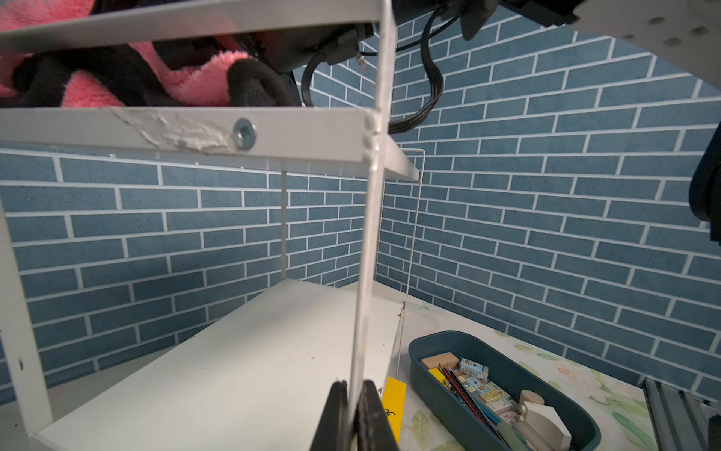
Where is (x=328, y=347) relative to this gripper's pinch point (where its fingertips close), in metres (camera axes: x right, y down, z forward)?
(-0.023, 0.044, 0.146)

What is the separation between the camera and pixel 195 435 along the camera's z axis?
15.5 centimetres

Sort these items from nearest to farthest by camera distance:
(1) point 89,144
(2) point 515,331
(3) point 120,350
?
(1) point 89,144, (3) point 120,350, (2) point 515,331

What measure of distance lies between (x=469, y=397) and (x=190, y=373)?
39.1 centimetres

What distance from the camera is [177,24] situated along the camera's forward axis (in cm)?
8.4

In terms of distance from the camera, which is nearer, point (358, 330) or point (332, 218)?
point (358, 330)

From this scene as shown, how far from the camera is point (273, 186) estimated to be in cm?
64.4

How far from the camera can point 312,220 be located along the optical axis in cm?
76.6

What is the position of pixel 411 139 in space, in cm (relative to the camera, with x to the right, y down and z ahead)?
(19.1, -30.6, 81.8)

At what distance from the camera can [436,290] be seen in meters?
0.821

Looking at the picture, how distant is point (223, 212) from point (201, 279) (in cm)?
14.5

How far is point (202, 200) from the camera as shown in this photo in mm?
525

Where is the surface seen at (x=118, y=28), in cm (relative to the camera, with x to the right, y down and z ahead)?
(-8.0, -6.8, 8.6)

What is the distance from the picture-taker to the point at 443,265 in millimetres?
795

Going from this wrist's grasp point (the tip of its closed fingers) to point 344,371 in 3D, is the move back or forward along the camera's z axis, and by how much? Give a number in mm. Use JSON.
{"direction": "forward", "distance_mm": 116}

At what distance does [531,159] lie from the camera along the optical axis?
615mm

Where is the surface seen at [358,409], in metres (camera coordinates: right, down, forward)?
(0.002, 0.050, 0.081)

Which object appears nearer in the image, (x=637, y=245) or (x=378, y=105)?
(x=378, y=105)

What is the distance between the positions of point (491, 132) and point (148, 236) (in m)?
0.816

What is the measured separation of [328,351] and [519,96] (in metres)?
0.717

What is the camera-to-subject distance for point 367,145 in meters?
0.065

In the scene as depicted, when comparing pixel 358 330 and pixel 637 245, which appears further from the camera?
pixel 637 245

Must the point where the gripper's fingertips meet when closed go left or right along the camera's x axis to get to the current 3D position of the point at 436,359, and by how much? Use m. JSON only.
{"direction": "right", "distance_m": 0.159}

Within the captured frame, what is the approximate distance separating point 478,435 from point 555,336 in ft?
1.502

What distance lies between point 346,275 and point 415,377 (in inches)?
20.92

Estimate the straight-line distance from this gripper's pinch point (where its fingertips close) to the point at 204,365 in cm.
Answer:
17.4

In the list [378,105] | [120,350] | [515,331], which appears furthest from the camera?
[515,331]
